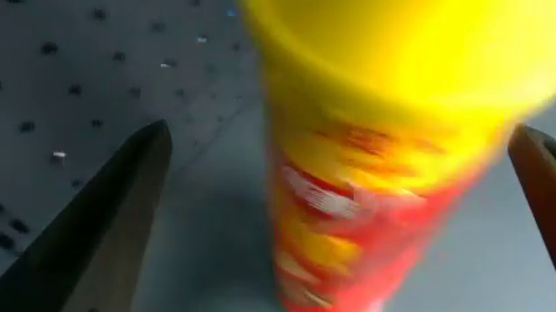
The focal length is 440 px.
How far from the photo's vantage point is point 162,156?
0.120 metres

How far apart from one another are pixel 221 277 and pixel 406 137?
203mm

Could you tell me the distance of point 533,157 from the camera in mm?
107

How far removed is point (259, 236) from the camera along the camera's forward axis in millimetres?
278

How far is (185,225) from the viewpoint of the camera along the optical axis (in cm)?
28.4

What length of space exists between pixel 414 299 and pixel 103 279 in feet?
0.690

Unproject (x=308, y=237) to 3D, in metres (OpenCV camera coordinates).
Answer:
(0.010, 0.026, 0.141)

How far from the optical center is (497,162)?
0.301 m

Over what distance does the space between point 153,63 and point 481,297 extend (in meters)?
0.229

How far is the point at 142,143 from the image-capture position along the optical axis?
111 mm

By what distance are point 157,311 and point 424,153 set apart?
21.2 cm

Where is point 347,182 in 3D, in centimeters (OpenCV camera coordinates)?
(1.7, 0.7, 10.5)

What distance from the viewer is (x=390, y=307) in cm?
25.0

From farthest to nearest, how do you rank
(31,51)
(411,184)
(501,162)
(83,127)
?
(501,162)
(83,127)
(31,51)
(411,184)

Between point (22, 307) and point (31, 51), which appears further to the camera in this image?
point (31, 51)

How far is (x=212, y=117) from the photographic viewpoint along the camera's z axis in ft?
1.026

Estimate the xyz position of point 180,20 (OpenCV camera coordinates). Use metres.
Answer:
(-0.053, -0.073, 0.245)

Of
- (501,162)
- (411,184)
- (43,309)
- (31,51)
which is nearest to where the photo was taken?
(43,309)

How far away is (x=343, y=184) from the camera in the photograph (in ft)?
0.349

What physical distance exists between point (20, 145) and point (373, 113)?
0.584ft

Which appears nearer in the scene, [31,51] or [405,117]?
[405,117]

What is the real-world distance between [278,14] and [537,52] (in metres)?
0.050

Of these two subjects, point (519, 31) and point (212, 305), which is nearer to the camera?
point (519, 31)
